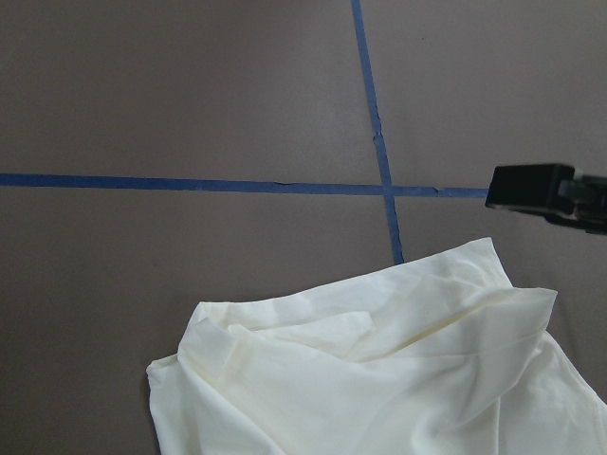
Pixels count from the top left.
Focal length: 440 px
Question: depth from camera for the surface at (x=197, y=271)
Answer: 0.335m.

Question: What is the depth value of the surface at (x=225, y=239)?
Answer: Roughly 0.349m.

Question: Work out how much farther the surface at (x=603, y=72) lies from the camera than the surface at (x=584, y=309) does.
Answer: It's 0.132m farther away.

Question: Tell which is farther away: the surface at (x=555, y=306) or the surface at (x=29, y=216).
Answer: The surface at (x=555, y=306) is further.

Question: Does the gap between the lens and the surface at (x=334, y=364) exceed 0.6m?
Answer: no

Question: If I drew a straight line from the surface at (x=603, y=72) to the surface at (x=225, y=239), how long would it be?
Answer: Approximately 0.508m.

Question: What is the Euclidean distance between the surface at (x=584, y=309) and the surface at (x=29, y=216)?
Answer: Around 0.472m.

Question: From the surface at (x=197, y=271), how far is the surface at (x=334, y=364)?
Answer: ~0.123m

